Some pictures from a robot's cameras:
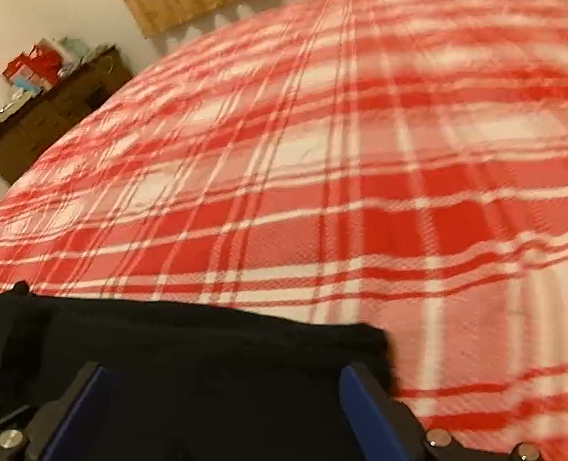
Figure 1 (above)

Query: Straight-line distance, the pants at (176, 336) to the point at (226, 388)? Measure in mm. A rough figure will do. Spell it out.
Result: Thirty-nine millimetres
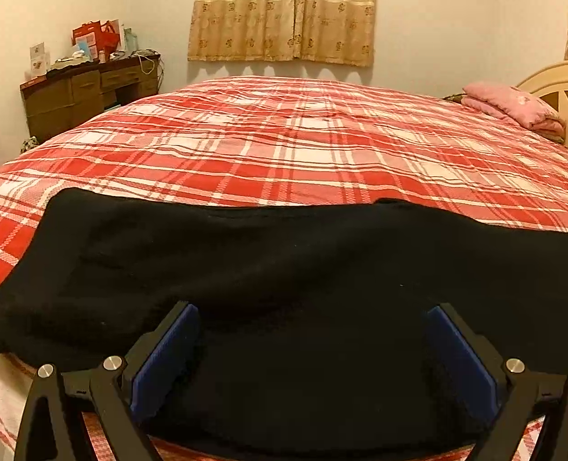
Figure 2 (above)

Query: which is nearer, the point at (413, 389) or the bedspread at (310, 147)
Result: The point at (413, 389)
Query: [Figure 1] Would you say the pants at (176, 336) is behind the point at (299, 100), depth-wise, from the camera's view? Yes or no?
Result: No
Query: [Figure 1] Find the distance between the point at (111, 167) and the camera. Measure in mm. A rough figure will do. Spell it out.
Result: Four hundred thirty-eight millimetres
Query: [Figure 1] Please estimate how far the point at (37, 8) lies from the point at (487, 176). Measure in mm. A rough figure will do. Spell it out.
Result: Three thousand three hundred sixty-three millimetres
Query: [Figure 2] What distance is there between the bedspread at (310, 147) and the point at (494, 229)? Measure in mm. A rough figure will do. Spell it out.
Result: Two hundred thirty-seven millimetres
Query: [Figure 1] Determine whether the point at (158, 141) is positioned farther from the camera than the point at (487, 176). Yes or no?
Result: Yes
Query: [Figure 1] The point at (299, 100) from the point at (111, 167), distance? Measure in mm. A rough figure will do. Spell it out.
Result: Two hundred seventy millimetres
